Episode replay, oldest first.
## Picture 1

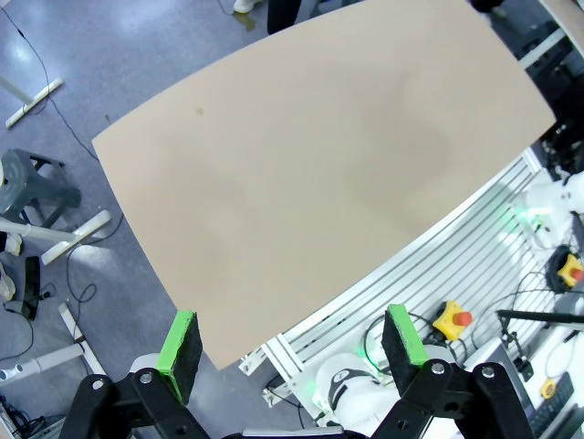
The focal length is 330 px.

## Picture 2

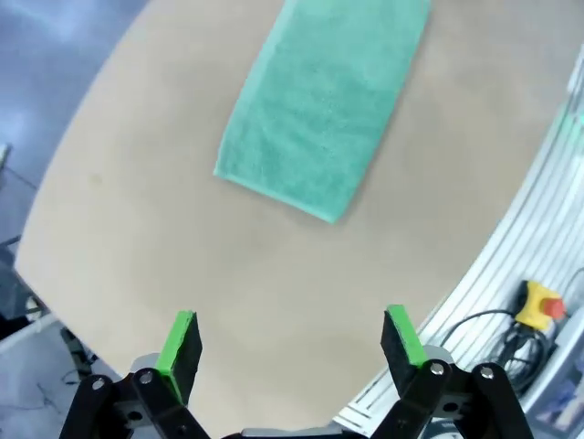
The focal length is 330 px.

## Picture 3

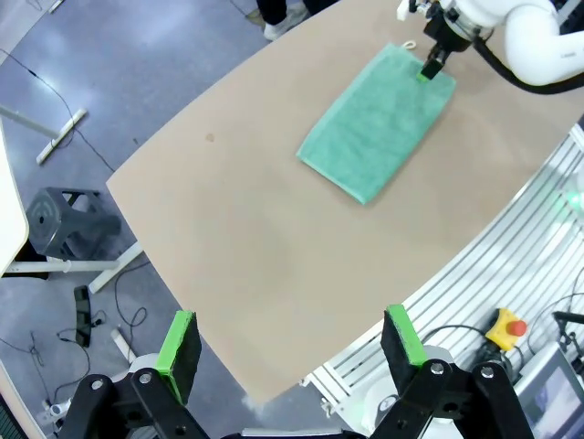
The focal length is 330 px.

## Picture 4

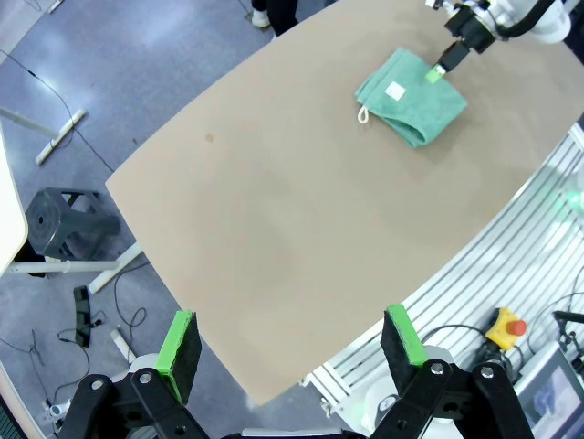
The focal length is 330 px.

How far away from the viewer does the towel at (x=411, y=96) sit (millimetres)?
605

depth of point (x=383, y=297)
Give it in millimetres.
589

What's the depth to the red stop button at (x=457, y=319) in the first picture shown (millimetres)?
725

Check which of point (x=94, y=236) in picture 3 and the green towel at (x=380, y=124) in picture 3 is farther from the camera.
point (x=94, y=236) in picture 3

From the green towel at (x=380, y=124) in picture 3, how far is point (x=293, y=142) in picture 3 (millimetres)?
177

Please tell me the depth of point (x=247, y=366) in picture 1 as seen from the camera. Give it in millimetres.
1400

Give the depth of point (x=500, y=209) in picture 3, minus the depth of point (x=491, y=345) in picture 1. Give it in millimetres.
-167

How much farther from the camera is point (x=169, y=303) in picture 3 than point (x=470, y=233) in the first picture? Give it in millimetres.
717

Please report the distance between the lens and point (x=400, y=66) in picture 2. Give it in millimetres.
380

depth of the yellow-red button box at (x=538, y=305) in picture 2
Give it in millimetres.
485

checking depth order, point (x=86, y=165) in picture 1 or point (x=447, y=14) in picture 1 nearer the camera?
point (x=447, y=14) in picture 1

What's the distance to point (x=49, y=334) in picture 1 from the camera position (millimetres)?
1407

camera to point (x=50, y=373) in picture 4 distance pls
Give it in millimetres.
1622

